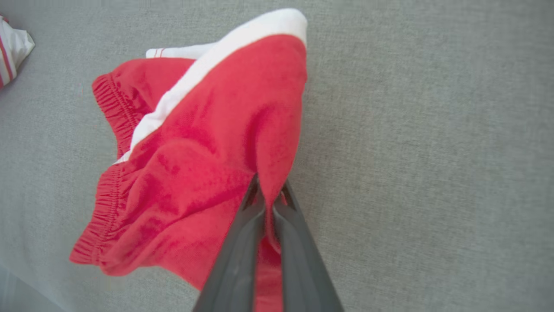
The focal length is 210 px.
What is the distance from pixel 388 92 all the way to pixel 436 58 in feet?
0.123

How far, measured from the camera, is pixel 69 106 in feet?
0.657

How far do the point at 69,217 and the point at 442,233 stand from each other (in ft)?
0.998

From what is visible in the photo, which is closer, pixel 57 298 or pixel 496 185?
pixel 496 185

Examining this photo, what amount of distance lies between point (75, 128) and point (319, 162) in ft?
0.745

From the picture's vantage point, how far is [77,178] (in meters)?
0.191

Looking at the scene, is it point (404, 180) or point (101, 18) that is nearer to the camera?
point (404, 180)

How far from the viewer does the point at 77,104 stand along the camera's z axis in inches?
7.77

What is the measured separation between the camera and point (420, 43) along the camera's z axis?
0.134 m

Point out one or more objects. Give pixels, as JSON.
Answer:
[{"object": "garment", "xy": [208, 151]}]

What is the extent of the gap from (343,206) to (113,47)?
9.60 inches

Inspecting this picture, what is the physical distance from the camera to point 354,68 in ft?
0.463

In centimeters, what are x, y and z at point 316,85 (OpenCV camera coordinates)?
(2.8, -4.7, 14.5)

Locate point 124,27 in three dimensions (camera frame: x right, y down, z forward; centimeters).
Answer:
(-14.3, -12.0, 19.4)

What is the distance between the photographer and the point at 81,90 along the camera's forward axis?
7.78 inches

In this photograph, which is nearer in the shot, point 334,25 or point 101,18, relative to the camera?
point 334,25

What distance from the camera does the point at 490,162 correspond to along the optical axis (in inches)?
4.66

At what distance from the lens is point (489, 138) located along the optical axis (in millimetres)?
119
